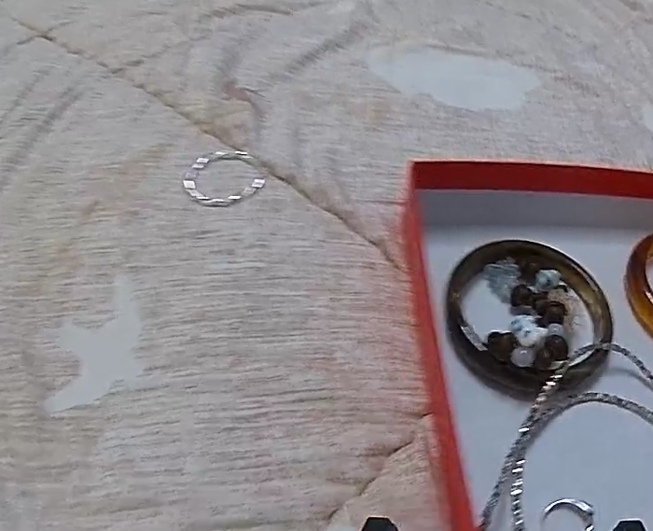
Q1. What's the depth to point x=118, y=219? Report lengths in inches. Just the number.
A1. 10.5

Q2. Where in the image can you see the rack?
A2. no rack visible

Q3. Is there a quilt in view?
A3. yep

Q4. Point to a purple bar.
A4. not in the image

